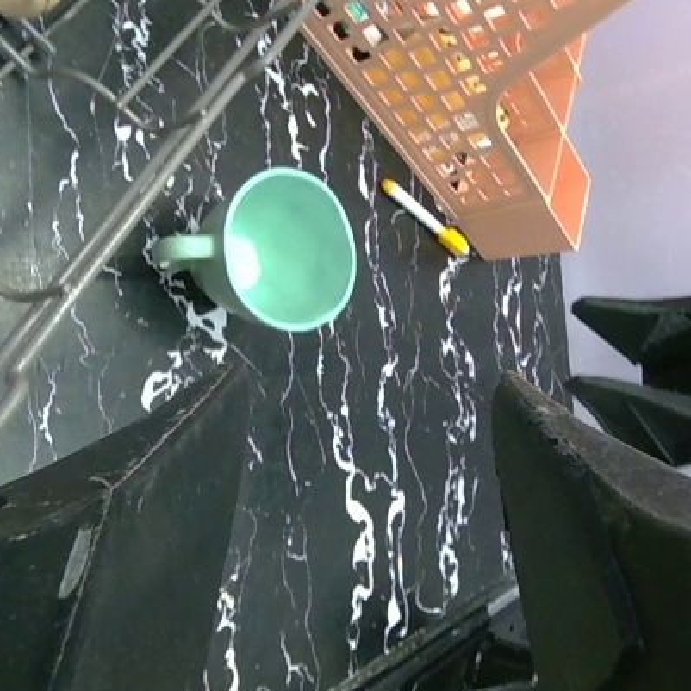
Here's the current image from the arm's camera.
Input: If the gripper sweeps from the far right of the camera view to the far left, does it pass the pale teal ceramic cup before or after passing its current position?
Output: After.
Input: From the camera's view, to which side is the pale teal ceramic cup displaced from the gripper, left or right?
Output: Left.
